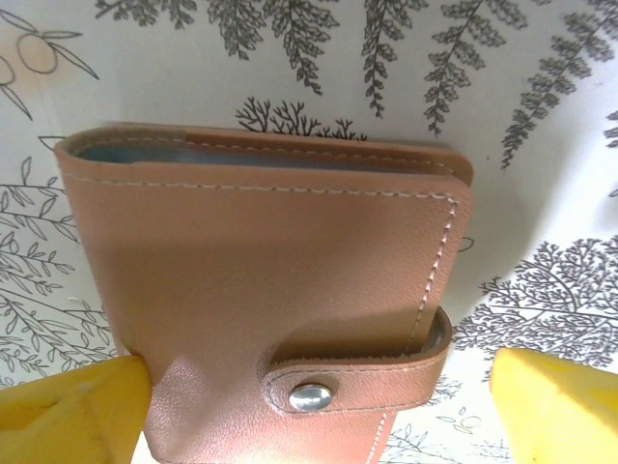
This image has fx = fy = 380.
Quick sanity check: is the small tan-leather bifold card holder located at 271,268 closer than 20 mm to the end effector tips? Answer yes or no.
no
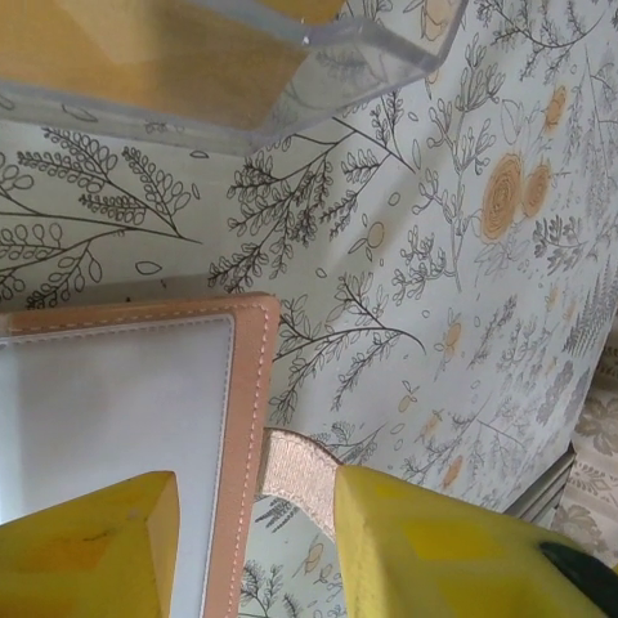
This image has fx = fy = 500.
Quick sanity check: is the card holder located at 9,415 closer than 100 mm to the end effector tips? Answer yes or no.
yes
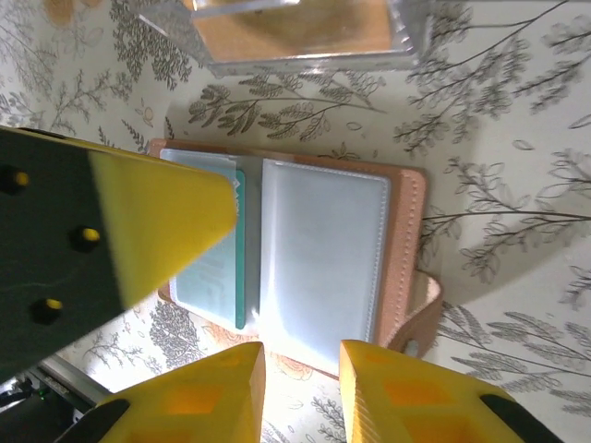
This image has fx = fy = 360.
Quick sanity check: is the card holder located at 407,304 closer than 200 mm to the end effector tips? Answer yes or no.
yes
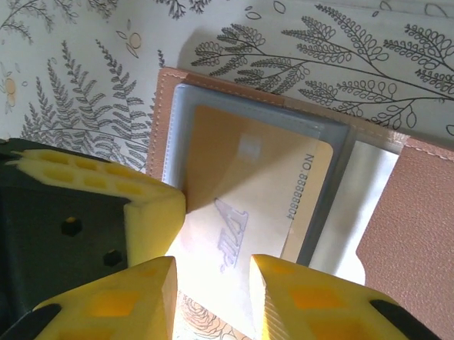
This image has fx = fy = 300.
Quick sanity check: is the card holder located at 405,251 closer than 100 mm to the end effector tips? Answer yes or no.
yes
